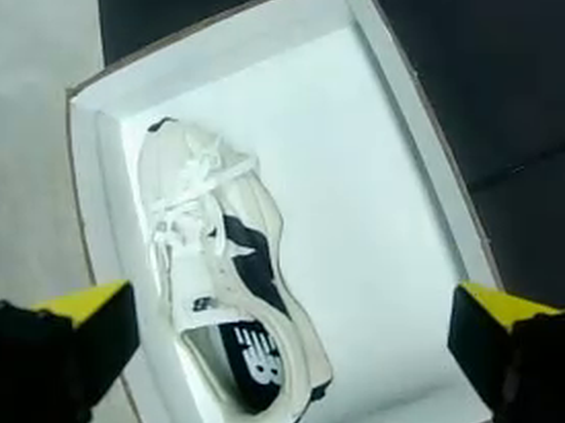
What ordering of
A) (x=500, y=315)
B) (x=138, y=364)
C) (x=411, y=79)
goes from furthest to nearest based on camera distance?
(x=138, y=364) → (x=411, y=79) → (x=500, y=315)

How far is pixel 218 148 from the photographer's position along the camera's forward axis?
0.38 meters

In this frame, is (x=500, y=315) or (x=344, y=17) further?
(x=344, y=17)

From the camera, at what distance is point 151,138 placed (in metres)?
0.39

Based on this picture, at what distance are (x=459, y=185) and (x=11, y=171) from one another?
1.66 meters

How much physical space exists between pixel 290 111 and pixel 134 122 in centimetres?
17.6

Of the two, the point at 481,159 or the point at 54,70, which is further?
the point at 54,70

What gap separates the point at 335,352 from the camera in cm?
38.5

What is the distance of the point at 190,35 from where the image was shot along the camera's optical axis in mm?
345

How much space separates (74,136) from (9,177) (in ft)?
4.57

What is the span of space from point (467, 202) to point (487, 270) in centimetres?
5.0

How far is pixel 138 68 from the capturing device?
0.37m

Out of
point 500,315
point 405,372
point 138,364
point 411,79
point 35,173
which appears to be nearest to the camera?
point 500,315

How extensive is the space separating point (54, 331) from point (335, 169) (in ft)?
1.15

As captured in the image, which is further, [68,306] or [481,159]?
[481,159]

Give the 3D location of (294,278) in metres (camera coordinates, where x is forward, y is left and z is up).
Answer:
(0.401, -0.011, -0.063)

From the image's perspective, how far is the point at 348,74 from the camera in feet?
1.34

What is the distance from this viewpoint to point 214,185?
35.9cm

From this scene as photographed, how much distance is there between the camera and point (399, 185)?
390mm

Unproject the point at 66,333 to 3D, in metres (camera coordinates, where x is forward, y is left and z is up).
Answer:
(0.074, 0.041, -0.025)

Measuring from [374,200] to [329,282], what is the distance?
8.6cm

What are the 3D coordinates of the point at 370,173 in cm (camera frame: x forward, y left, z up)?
(39.6, -8.2, 3.4)

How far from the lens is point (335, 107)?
409 mm
